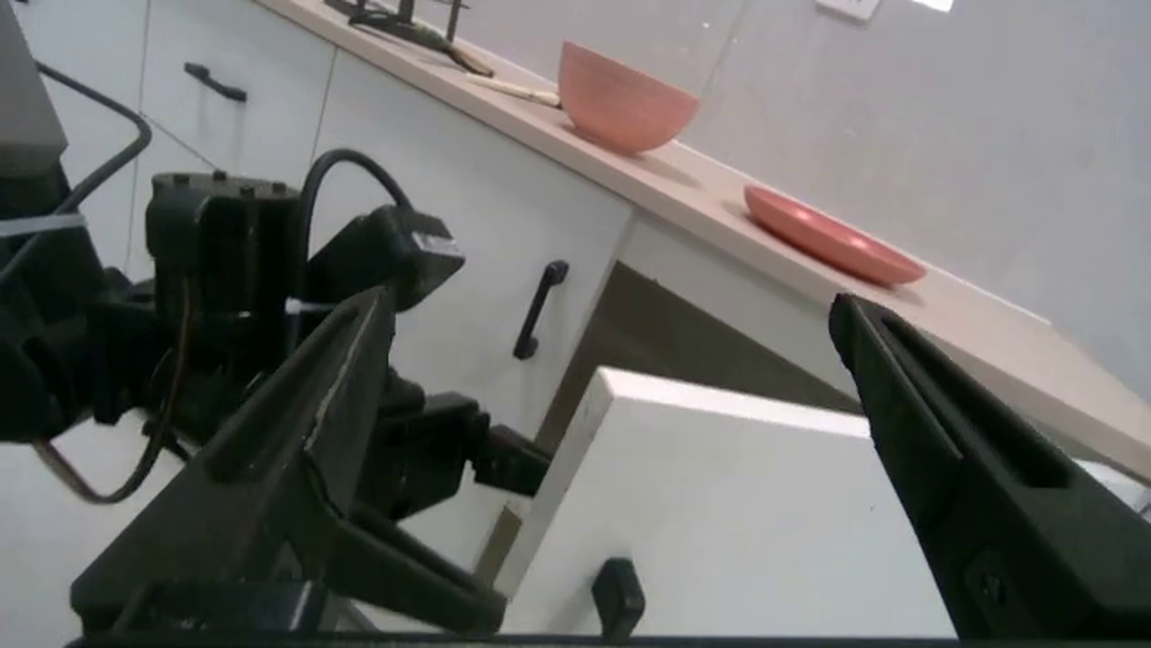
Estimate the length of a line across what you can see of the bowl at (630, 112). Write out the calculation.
Real span ≈ 12.5 cm
Endpoints: (559, 81), (677, 133)
Apparent span = √((677 - 559)² + (133 - 81)²) = 129 px
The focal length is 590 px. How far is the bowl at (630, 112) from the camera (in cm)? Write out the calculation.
Distance = focal length × real span / apparent span = 590 × 12.5 / 129 = 57.2 cm
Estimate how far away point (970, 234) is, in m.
0.87
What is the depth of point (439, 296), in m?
0.63
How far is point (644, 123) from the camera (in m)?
0.55
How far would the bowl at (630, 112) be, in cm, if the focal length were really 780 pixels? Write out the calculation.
Distance = focal length × real span / apparent span = 780 × 12.5 / 129 = 75.6 cm
